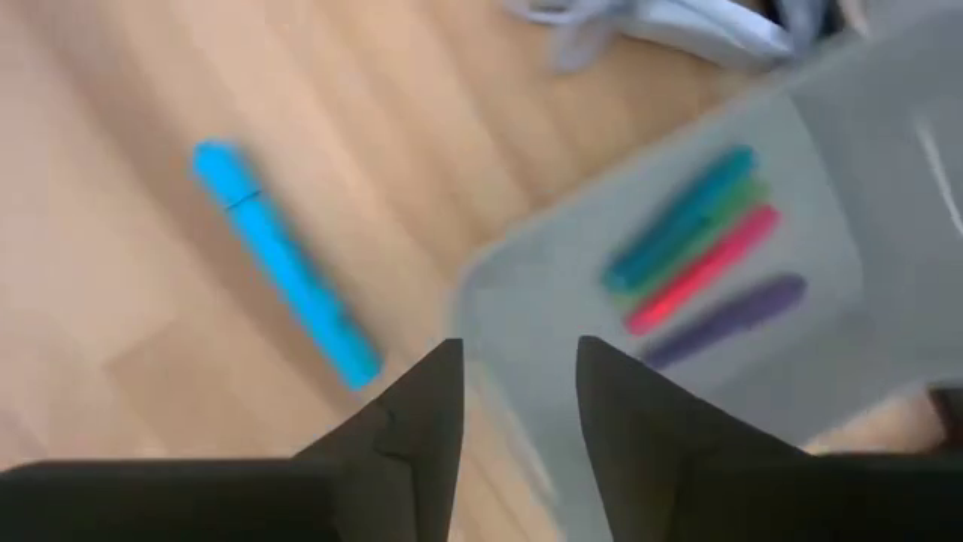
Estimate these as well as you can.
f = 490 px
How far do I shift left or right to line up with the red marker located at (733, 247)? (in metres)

0.112 metres to the right

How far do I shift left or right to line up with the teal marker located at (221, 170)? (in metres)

0.117 metres to the left

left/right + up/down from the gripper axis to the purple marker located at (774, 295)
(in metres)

0.136 metres to the right and 0.039 metres down

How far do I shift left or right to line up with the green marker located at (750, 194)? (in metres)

0.119 metres to the right

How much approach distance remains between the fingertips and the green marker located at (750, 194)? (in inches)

5.2 inches

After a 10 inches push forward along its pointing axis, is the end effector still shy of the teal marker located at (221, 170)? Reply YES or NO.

NO

